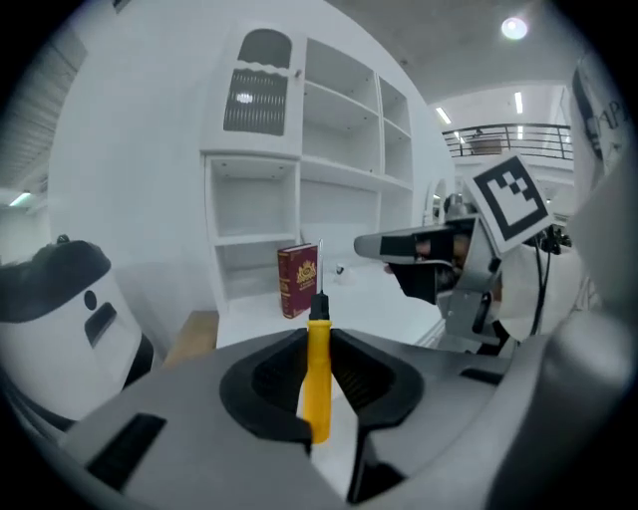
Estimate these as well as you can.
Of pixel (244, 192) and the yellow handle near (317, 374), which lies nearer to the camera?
The yellow handle near (317, 374).

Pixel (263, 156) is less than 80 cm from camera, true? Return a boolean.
True

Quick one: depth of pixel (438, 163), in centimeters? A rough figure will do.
124 cm.

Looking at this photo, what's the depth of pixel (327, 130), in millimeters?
693 mm.

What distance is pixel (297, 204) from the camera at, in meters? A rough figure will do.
0.49 m.

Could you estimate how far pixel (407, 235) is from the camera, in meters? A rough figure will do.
0.13 m.

